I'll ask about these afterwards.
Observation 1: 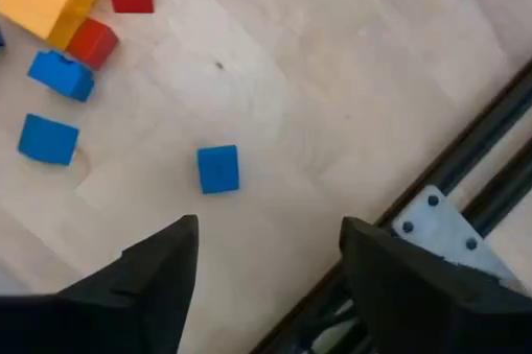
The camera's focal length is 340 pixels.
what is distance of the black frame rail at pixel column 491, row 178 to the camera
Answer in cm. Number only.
31.1
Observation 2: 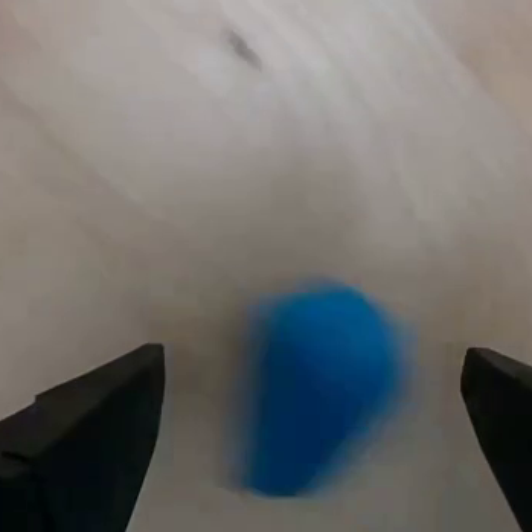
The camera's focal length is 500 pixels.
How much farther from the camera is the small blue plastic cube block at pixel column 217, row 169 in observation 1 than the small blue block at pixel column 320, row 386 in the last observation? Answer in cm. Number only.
14.5
